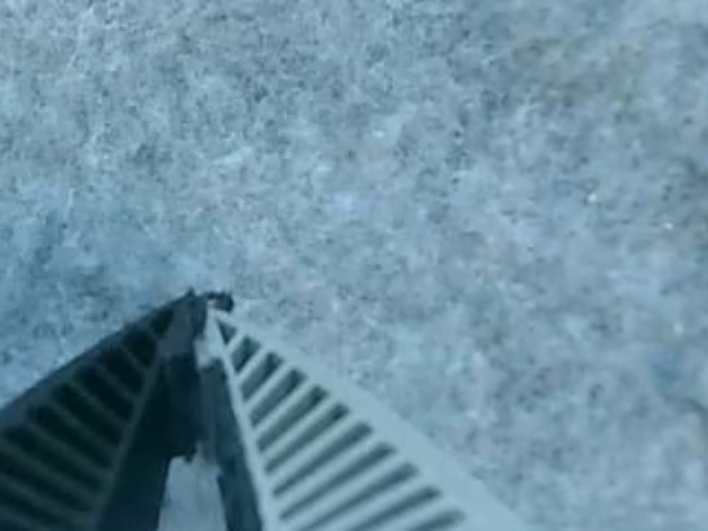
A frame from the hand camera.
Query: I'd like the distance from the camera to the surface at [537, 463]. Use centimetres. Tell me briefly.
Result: Close to 13.6 centimeters.
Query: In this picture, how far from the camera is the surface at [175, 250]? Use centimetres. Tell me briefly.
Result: The camera is 13.5 centimeters from the surface at [175, 250].
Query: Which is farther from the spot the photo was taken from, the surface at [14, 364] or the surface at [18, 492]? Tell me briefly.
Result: The farther one is the surface at [14, 364].
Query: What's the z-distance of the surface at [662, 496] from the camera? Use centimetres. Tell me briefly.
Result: It's about 13.6 centimeters away.
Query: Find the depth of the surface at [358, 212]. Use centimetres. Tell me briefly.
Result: 13.6 centimeters.
